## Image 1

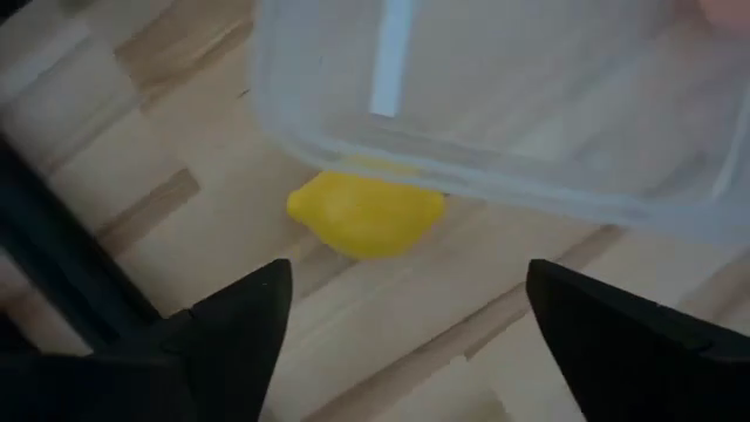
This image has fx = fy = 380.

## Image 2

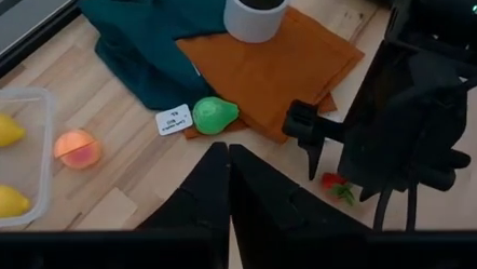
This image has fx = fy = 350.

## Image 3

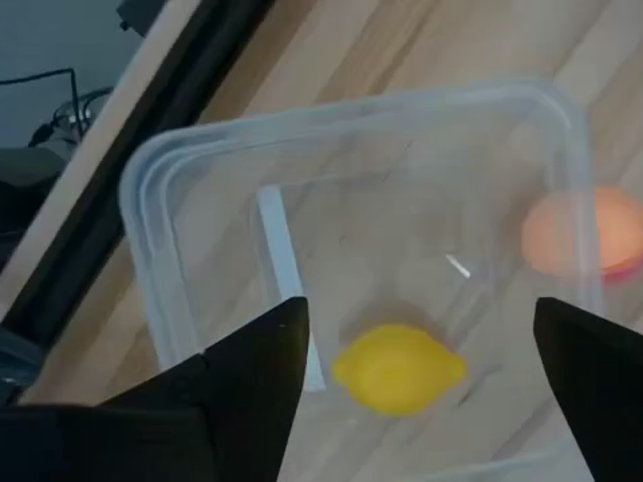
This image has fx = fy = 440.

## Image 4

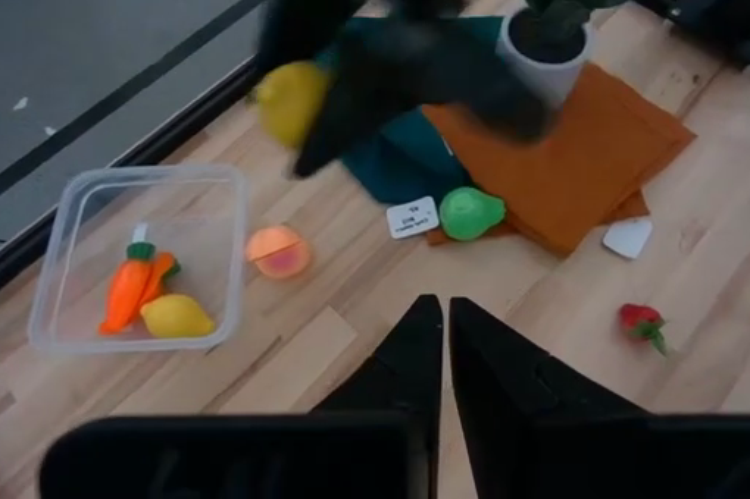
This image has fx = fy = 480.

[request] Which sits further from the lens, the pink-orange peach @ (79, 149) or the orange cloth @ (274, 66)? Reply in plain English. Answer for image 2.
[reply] Of the orange cloth @ (274, 66) and the pink-orange peach @ (79, 149), the one farther from the camera is the orange cloth.
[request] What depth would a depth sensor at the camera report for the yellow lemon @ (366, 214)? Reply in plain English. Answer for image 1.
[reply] By my estimate, the yellow lemon @ (366, 214) is 150 millimetres from the camera.
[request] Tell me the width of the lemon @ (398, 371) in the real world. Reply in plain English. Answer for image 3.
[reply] The lemon @ (398, 371) is approximately 49 millimetres in width.
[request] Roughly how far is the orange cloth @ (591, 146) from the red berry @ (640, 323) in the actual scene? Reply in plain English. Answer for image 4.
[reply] The 3D distance between the orange cloth @ (591, 146) and the red berry @ (640, 323) comes to 200 millimetres.
